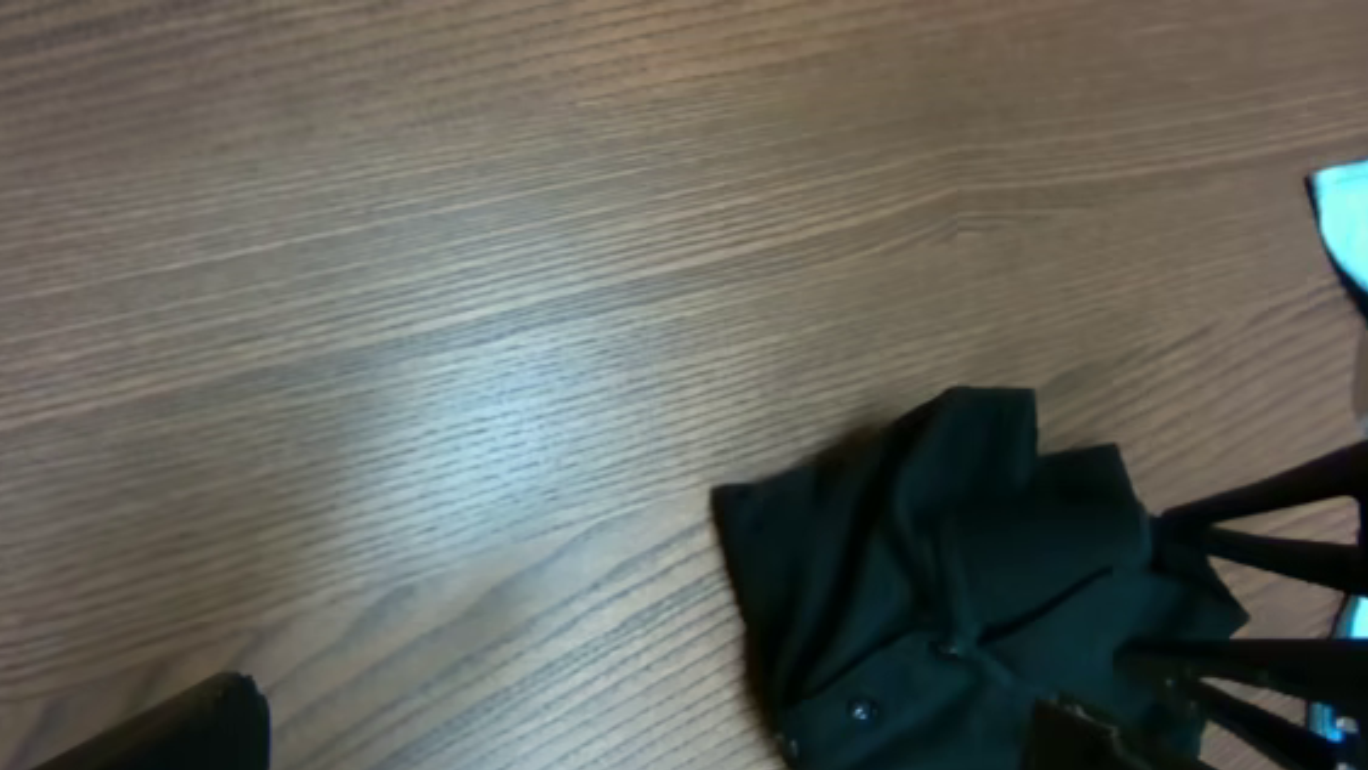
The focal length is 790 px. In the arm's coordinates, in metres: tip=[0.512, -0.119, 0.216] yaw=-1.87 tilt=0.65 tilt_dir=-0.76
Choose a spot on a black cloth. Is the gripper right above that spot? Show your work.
Black cloth: pixel (946, 581)
Going straight down, the gripper lands at: (460, 588)
Gap right in the image: about 0.169 m
Gap up in the image: about 0.005 m
Image right, in the arm's axes = (cos(yaw), sin(yaw)) = (cos(-1.87), sin(-1.87)) = (-0.295, -0.956)
Image up, in the arm's axes = (-sin(yaw), cos(yaw)) = (0.956, -0.295)
Move = gap right * image right + gap up * image up = 0.169 * (-0.295, -0.956) + 0.005 * (0.956, -0.295) = (-0.045, -0.163) m
Target = tip + move = (0.512, -0.119) + (-0.045, -0.163) = (0.467, -0.282) m
Distance to move = sqrt((-0.045)^2 + (-0.163)^2) = 0.169 m
Lined up (within 0.02 m)? 0.169 >= 0.02, so no
